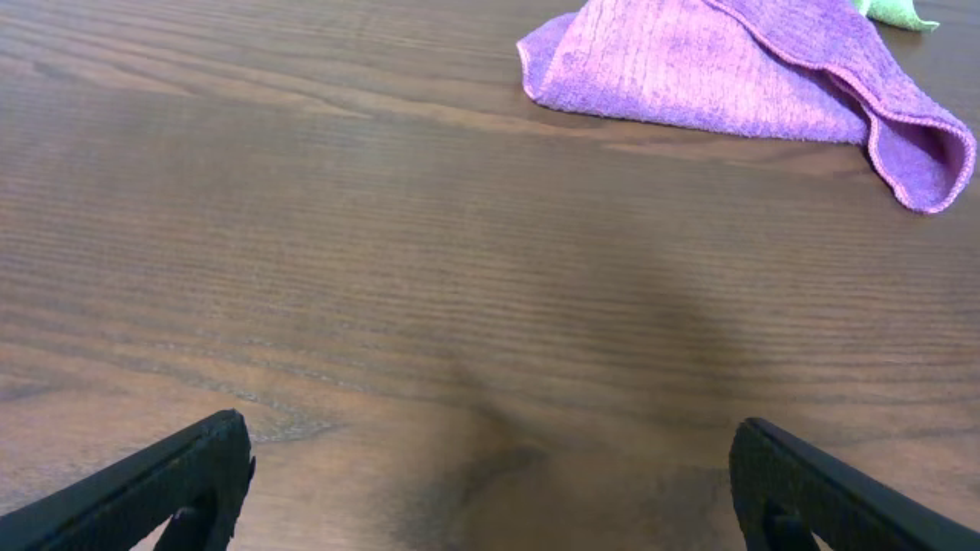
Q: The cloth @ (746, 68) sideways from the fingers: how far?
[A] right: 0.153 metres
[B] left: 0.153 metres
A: [A]
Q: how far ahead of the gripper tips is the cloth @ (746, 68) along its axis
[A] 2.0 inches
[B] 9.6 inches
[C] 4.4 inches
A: [B]
